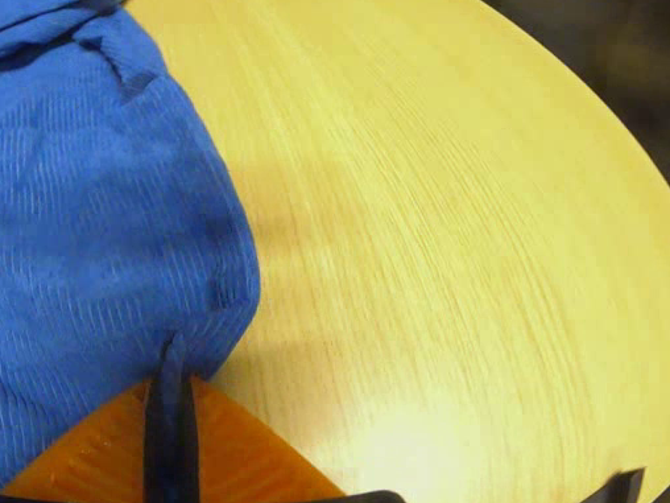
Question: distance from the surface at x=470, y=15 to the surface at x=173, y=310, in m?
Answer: 0.427 m.

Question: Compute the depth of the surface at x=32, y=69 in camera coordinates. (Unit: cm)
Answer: 21.3 cm.

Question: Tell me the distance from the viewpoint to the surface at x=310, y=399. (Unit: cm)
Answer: 14.9 cm.

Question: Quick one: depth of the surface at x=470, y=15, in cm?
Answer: 36.5 cm.

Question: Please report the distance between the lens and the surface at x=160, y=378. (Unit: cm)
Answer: 12.5 cm.

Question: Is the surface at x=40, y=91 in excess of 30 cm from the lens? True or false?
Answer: False.

